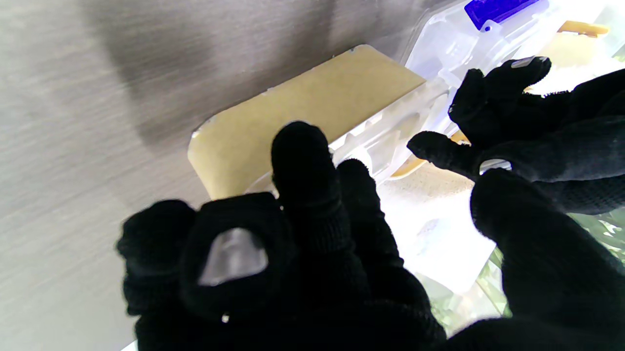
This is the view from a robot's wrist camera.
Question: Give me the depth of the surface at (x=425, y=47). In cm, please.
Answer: 22.8cm.

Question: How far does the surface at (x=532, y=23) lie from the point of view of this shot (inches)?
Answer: 8.4in.

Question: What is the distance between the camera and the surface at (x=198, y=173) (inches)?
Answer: 5.7in.

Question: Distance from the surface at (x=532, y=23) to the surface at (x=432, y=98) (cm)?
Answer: 13.6cm.

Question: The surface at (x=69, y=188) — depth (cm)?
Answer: 11.2cm.

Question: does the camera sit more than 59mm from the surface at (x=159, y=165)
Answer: Yes.

